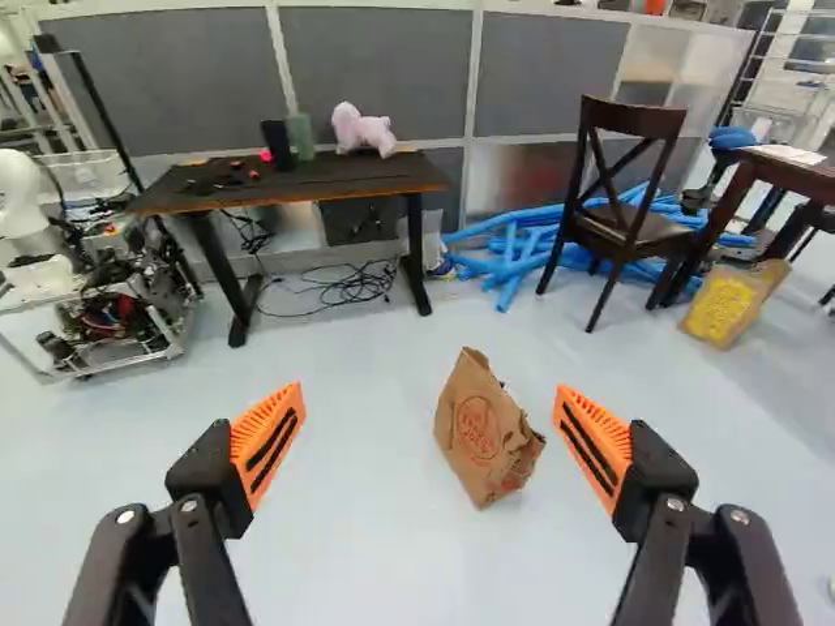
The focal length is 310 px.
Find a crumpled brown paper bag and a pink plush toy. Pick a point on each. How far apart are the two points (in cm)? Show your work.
Crumpled brown paper bag: pixel (485, 432), depth ≈ 88.4 cm
Pink plush toy: pixel (362, 128), depth ≈ 140.9 cm
Difference across the image ≈ 129.5 cm
Depth difference = 140.9 - 88.4 = 52.5 cm
Distance = √(difference across the image² + depth difference²) = √(129.5² + 52.5²) = 139.7 cm
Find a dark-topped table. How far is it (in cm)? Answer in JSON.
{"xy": [326, 183], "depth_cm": 115.2}
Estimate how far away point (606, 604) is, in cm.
75.2
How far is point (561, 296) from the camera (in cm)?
172.4
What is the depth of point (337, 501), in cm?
92.9
